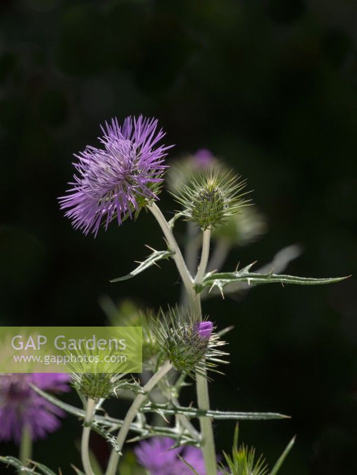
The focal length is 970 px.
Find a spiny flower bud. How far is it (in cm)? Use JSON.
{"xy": [212, 198], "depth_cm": 31.8}
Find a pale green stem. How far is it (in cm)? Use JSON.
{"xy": [175, 250], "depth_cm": 30.9}
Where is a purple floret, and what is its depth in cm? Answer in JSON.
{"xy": [116, 174], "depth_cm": 30.7}
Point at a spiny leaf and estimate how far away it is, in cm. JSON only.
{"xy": [257, 279], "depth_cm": 29.8}
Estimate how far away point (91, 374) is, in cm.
30.4
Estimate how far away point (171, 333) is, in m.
0.308
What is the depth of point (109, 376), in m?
0.304
